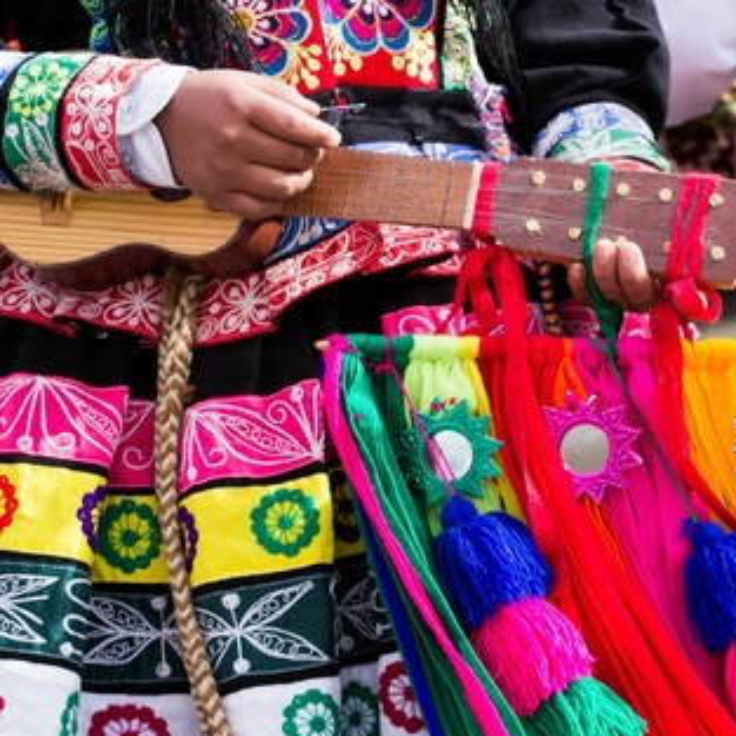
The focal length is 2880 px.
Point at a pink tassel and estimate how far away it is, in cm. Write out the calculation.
Location: (532, 652)
Opposite edges: (485, 621), (579, 678)
Span in pixels = sqrt((579 - 485)^2 + (678 - 621)^2) = 110 px
Real span: about 6.9 cm
Depth = focal length * real span / span in pixels = 2880 * 6.9 / 110 = 180.7 cm
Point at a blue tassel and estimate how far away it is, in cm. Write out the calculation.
Location: (487, 560)
Opposite edges: (443, 509), (520, 598)
Span in pixels = sqrt((520 - 443)^2 + (598 - 509)^2) = 118 px
Real span: about 7.6 cm
Depth = focal length * real span / span in pixels = 2880 * 7.6 / 118 = 185.5 cm
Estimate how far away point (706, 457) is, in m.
1.928
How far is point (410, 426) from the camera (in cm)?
189.7
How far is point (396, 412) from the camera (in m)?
1.905
